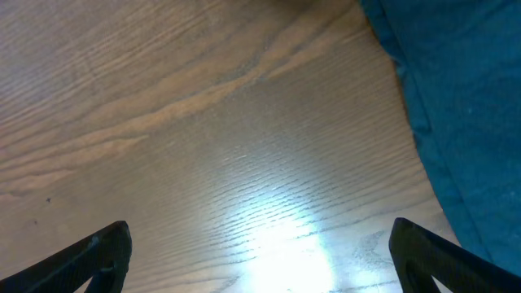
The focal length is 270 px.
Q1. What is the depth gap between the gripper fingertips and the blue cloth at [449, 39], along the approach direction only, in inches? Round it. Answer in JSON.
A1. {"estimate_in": 6}

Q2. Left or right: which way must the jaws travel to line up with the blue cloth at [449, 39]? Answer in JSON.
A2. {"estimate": "right"}

